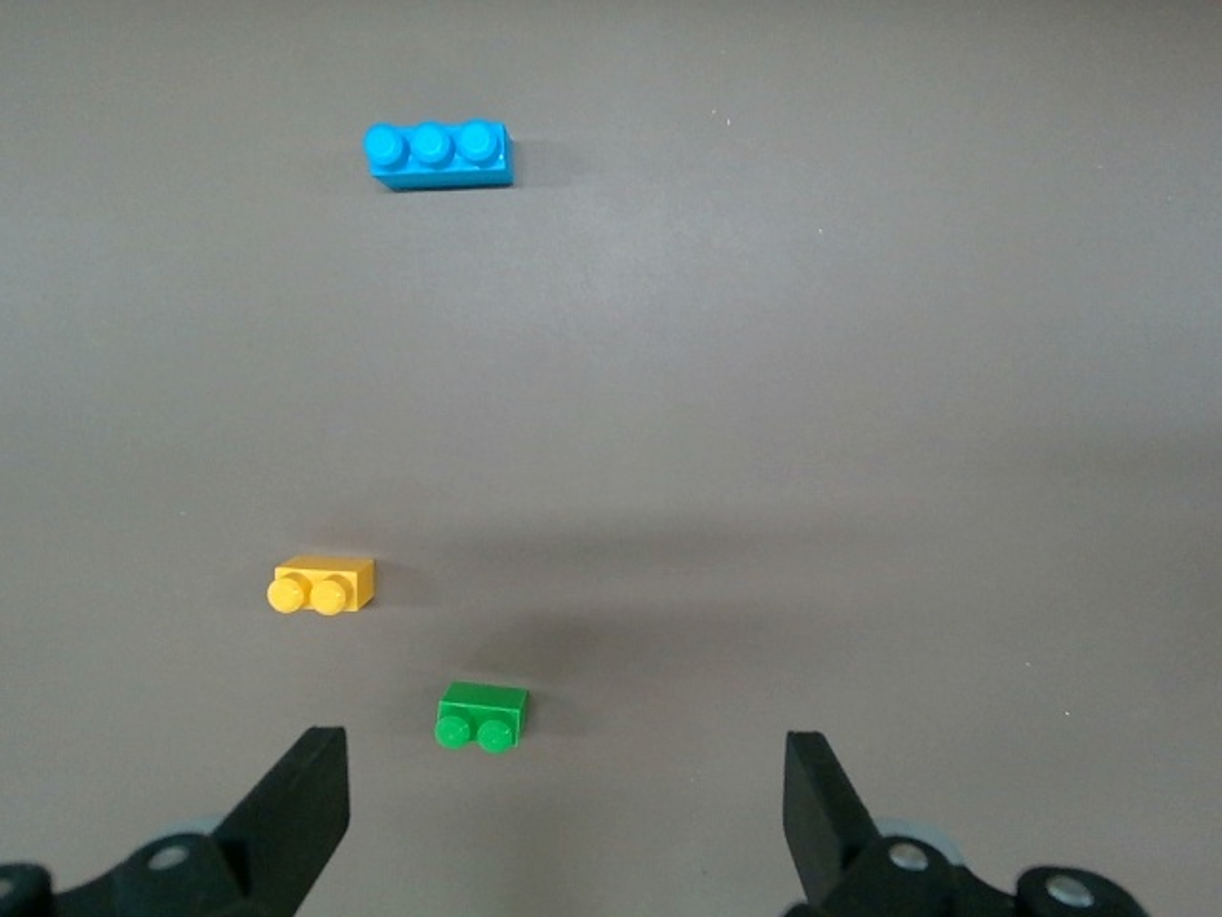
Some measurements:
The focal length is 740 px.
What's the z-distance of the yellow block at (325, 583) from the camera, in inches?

21.4

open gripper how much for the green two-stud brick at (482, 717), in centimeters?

6.5

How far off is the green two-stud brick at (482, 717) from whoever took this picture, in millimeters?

558

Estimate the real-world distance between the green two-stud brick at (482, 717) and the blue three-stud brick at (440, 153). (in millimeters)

406

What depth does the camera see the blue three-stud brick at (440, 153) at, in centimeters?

49.7

